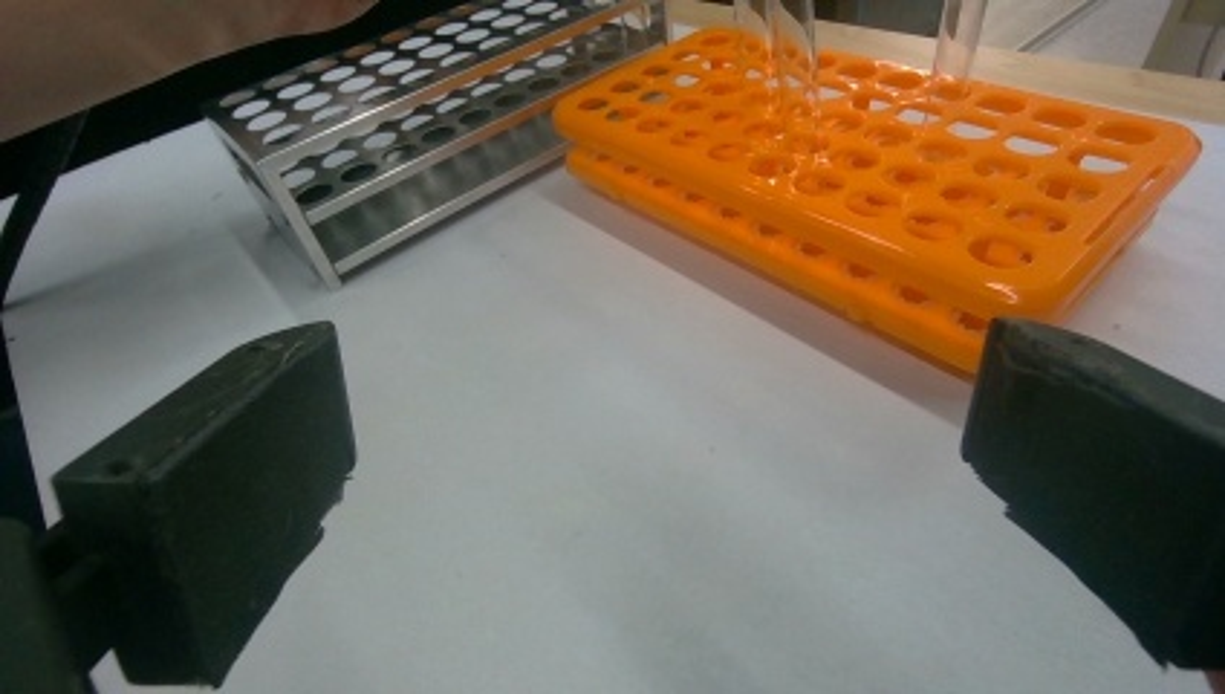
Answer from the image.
The estimated length of the orange rack at (937, 209) is 223 mm.
Seen from the camera, the orange rack at (937, 209) lies at a depth of 213 mm.
Between the test tube at (946, 65) and the metal rack at (405, 143), the object deeper in the scene is the metal rack.
